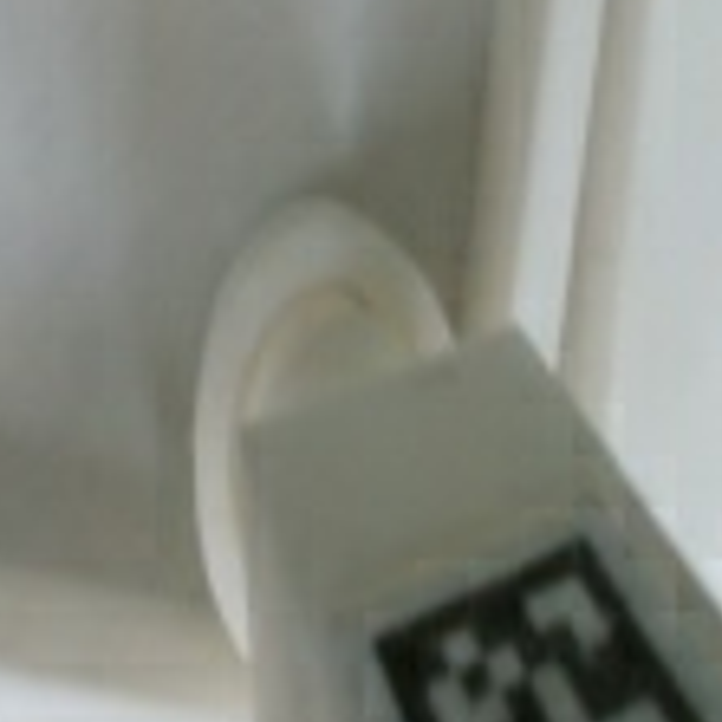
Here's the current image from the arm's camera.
**Question:** As seen in the photo, which lies farther from the camera: point (308,647) or point (549,211)?
**Answer:** point (549,211)

**Question:** Say the depth of point (621,295). Answer in cm.
**Answer:** 12.3

**Question:** Give me the range from the camera to point (48,432). Answer in cm.
**Answer:** 13.9

**Question:** From this vantage point, how far off is the leg @ (536,705)? Answer in cm.
**Answer:** 7.5

**Question:** What distance separates point (42,315) from the camera? Answer in cm.
**Answer:** 13.8

